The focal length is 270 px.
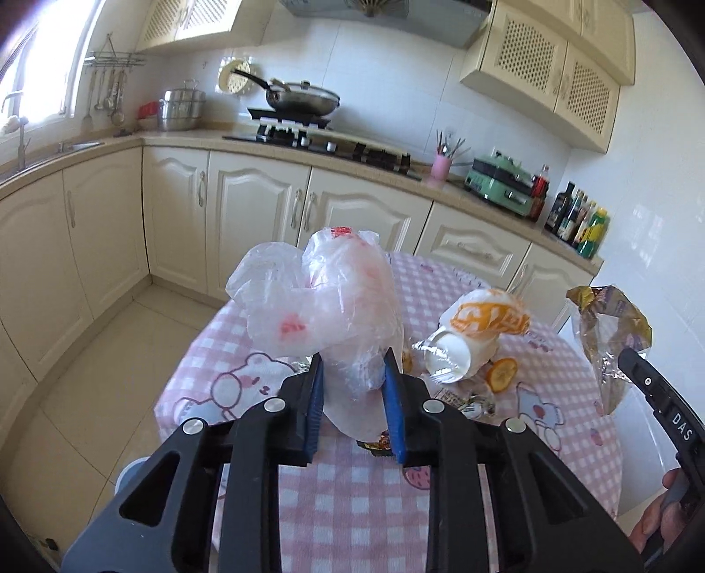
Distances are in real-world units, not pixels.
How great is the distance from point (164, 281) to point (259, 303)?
4.717 ft

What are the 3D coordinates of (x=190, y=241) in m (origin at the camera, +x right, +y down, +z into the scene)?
(-0.704, -0.199, 1.023)

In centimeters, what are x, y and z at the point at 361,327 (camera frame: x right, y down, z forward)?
(0.4, 1.6, 10.8)

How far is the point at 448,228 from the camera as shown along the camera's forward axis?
2.813 ft

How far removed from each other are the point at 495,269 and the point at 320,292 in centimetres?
96.1

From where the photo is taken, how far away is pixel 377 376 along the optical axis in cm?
10.4

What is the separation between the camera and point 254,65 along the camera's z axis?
41.59 inches

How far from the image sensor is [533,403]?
247mm

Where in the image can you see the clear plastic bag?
(334, 300)

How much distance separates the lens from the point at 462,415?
7.2 centimetres

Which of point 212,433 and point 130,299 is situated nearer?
point 212,433

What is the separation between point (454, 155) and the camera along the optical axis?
1.204 meters

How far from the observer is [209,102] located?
1.167m

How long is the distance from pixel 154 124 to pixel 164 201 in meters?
0.656

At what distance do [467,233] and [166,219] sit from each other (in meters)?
1.233

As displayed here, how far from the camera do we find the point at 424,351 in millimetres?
265

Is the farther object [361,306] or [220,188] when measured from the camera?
[220,188]

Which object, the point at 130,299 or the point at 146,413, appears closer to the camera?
the point at 146,413
